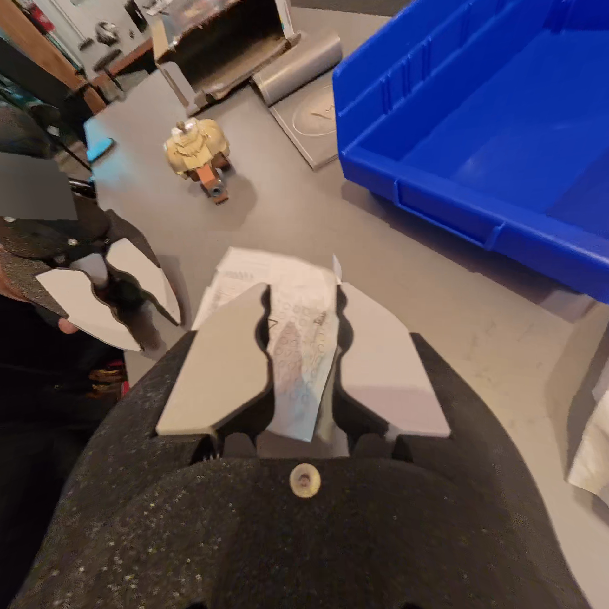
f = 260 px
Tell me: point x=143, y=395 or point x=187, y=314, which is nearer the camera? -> point x=143, y=395
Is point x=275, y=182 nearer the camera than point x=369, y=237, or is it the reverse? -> point x=369, y=237
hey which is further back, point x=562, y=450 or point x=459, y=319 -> point x=459, y=319
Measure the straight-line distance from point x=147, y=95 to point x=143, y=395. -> 85.9 cm
